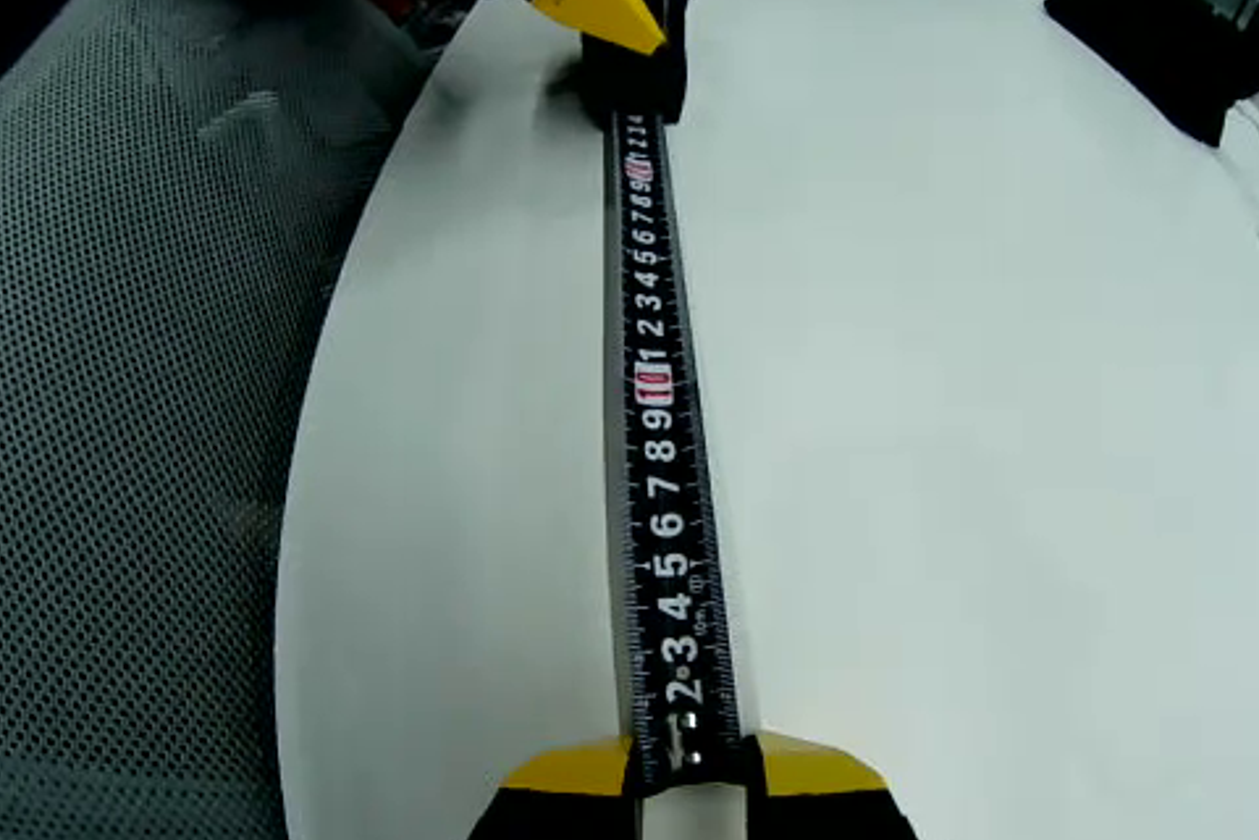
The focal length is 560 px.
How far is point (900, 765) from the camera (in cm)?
12.0
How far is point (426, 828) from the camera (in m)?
0.12
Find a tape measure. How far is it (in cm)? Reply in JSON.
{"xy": [670, 599], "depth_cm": 12.6}
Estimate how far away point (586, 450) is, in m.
0.15
